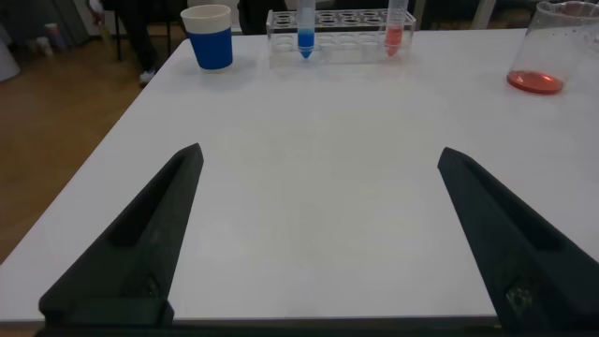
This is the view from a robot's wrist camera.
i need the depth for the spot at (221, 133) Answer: About 383 millimetres.
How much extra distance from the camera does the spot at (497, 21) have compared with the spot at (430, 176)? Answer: About 2492 millimetres.
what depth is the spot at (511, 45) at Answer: About 566 millimetres.
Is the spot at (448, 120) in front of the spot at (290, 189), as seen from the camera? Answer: No.
